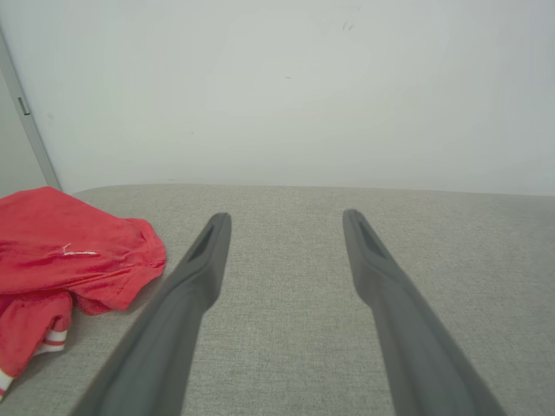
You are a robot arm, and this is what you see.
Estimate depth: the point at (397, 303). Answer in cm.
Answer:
approximately 6.5 centimeters
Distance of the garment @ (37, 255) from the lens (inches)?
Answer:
approximately 9.9 inches
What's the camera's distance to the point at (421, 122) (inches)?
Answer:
approximately 22.7 inches
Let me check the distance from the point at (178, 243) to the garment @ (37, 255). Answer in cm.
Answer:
approximately 12.3 centimeters
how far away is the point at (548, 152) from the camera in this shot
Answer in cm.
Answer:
approximately 58.2 centimeters
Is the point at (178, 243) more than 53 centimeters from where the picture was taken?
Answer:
no
